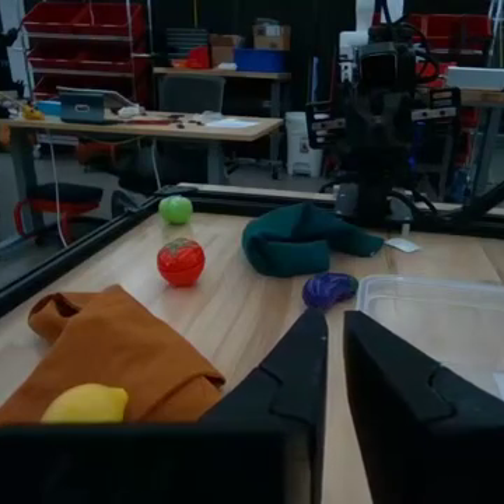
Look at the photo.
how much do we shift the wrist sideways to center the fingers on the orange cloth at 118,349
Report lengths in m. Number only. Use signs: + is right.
-0.146
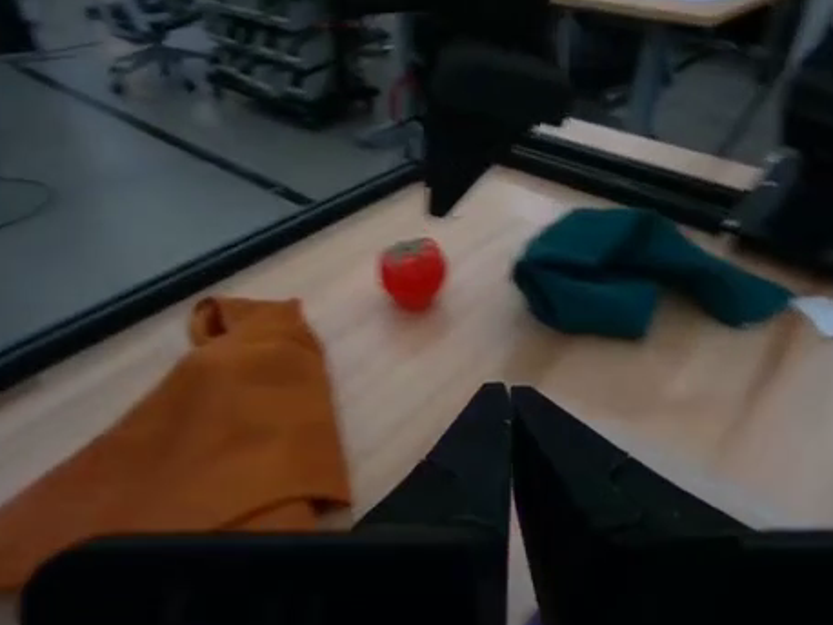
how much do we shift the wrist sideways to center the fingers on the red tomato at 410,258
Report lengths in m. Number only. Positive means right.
-0.046
